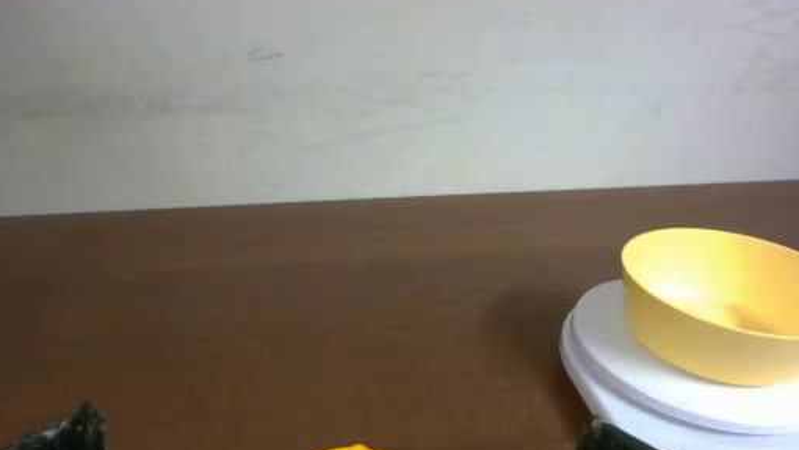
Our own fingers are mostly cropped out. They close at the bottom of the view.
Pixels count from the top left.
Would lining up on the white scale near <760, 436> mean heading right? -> Yes.
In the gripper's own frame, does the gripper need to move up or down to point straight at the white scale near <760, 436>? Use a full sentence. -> To aim directly at the white scale near <760, 436>, the end effector must shift, in its own frame, down.
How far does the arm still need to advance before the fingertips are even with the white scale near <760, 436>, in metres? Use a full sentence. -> In the gripper's forward direction, the gap from the tips to the white scale near <760, 436> measures 0.133 m.
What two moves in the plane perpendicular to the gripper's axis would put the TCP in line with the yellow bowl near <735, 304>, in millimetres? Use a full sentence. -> In gripper coordinates, pointing the fingers straight at the yellow bowl near <735, 304> calls for a shift of 262 mm right and 101 mm down.
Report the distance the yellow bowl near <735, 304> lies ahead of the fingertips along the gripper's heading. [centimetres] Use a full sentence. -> The fingertips would draw level with the yellow bowl near <735, 304> after a forward move of 22.4 cm.
